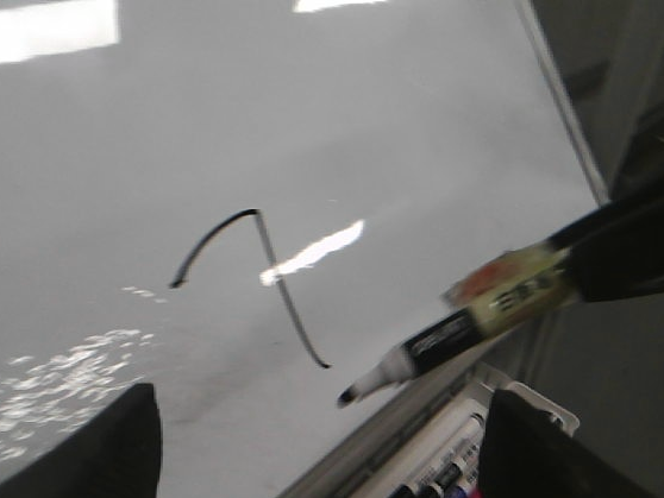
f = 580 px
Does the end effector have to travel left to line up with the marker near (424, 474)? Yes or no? no
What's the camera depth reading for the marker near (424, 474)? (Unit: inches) 19.8 inches
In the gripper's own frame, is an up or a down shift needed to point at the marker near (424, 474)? down
